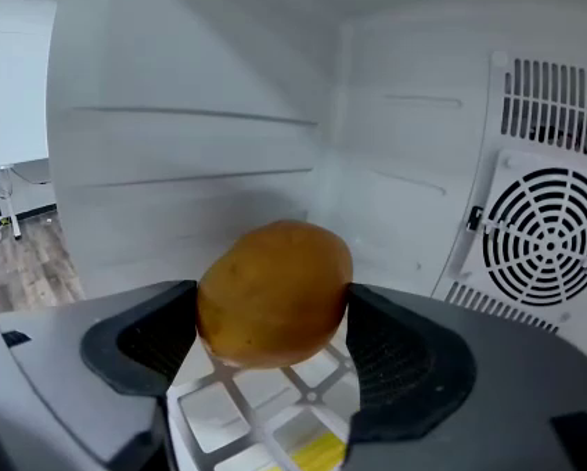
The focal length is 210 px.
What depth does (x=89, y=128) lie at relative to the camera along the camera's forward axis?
6.3cm

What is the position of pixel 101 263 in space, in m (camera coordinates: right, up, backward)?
(-0.110, -0.023, -0.096)

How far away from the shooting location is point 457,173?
10.6 cm

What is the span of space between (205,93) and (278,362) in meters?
0.138

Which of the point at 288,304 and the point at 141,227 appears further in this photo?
the point at 141,227

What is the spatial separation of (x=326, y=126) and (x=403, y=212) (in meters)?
0.091

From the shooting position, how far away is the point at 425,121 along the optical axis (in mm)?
108

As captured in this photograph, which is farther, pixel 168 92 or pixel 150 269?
pixel 150 269

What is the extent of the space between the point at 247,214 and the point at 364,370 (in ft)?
0.383

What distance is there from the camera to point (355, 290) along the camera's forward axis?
90 mm

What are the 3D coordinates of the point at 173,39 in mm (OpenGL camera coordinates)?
(-60, 97, -66)

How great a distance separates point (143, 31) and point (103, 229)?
0.355 ft

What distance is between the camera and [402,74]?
0.105m

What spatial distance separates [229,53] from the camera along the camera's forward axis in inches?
3.43

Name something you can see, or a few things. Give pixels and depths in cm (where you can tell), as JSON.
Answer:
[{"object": "potato", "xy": [274, 294], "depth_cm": 7.8}, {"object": "fan grille", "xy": [547, 238]}, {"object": "shelf grid", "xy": [241, 424]}]

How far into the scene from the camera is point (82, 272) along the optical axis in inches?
3.55

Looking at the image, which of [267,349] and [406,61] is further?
[406,61]

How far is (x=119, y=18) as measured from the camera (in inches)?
1.72
